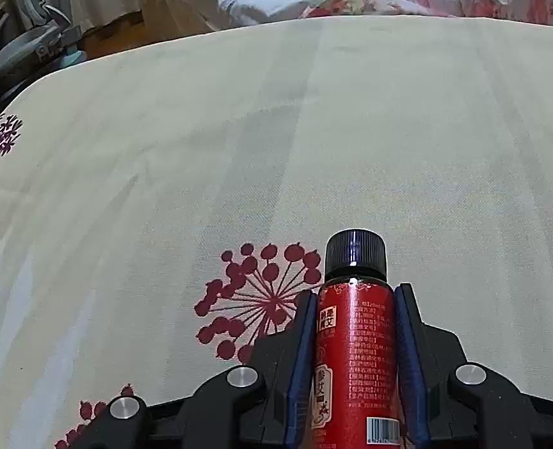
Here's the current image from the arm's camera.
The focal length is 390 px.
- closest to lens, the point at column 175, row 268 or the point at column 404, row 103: The point at column 175, row 268.
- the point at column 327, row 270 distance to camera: 5 inches.
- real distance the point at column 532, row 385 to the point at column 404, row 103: 6 inches.
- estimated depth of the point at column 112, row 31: 88 inches.
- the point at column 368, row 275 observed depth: 4 inches.
